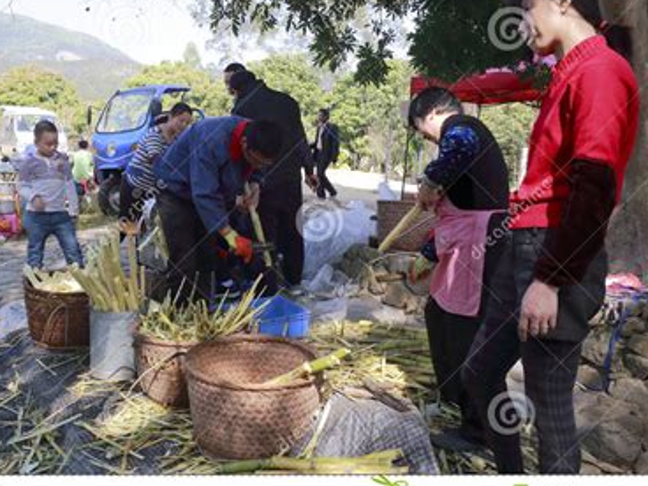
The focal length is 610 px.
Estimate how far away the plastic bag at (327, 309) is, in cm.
471.9
